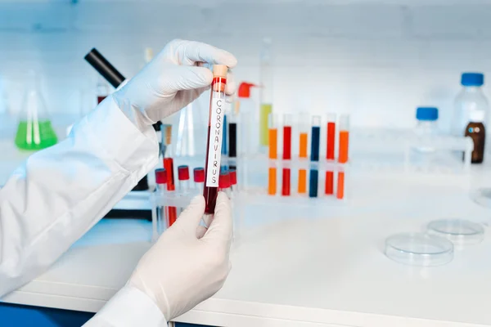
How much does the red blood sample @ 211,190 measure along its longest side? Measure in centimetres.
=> 14.6 centimetres, roughly.
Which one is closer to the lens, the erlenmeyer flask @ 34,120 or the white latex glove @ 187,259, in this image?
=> The white latex glove is nearer.
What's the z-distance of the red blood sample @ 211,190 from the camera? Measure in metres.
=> Around 0.791 metres.
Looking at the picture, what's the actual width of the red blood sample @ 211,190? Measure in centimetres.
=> About 1.4 centimetres across.
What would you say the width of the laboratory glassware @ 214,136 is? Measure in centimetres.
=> It's about 1.5 centimetres across.
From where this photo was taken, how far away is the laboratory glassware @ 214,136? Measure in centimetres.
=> Approximately 75.7 centimetres.
